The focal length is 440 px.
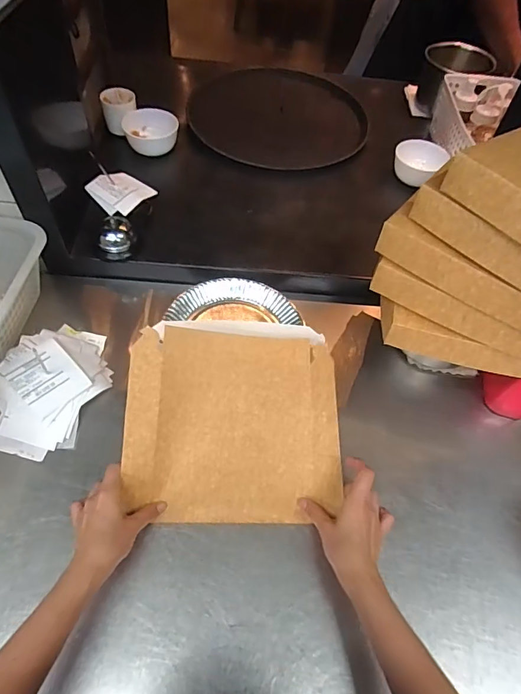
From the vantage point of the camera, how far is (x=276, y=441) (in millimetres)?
576

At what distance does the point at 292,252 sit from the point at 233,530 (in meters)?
0.458

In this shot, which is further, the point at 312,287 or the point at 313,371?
the point at 312,287

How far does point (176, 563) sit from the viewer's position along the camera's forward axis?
0.512 meters

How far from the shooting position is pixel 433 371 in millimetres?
687

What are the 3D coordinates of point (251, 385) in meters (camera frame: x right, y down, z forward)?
(-0.012, 0.052, 0.597)

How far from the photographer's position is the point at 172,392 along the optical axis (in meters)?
0.560

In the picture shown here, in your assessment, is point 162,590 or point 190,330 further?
point 190,330

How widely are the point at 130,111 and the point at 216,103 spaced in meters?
0.207

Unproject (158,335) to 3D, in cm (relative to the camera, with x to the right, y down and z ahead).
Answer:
(-13.1, -1.5, 56.4)

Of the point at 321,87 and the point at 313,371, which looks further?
the point at 321,87

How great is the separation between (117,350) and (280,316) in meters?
0.260

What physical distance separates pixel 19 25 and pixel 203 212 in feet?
1.161

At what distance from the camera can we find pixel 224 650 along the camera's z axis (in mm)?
470

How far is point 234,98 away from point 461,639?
1074 mm

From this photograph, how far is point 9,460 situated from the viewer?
56.6cm

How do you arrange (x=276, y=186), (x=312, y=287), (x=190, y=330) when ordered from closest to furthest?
(x=190, y=330) < (x=312, y=287) < (x=276, y=186)

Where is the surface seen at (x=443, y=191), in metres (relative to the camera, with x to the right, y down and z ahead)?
(0.194, -0.165, 0.467)

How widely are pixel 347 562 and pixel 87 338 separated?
1.543ft

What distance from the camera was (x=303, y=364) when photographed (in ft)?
2.000

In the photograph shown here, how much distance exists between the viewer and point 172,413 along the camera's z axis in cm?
55.8

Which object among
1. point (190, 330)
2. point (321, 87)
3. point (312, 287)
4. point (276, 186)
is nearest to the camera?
point (190, 330)

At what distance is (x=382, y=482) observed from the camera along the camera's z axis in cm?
59.5
